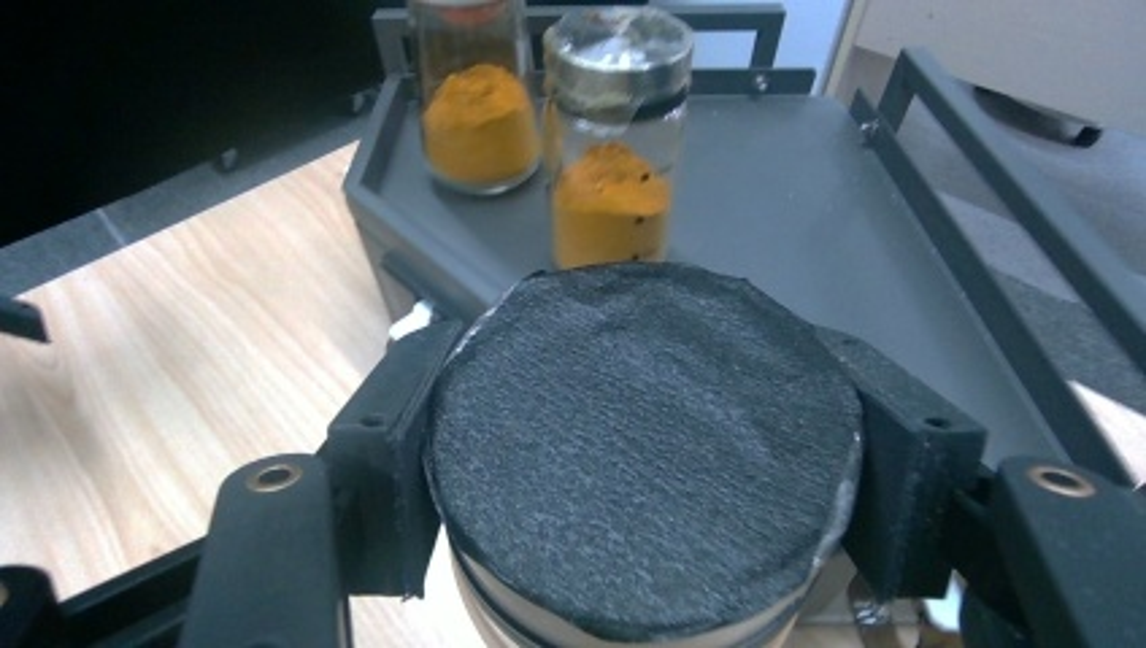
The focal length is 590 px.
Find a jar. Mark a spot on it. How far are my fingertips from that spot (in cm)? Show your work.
Where the fingertips would meet: pixel (618, 359), depth ≈ 11.2 cm
Jar: pixel (479, 120), depth ≈ 29.0 cm
Forward = object depth − fingertip depth = 29.0 − 11.2 = 17.8 cm
Right of the fingertips ≈ -5.4 cm
Down from the fingertips ≈ -10.8 cm
Distance = √(forward² + right² + down²) = √(17.8² + (-5.4)² + (-10.8)²) = 21.5 cm
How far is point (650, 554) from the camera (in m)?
0.062
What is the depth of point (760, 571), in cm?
6.2
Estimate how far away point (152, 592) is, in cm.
6.2
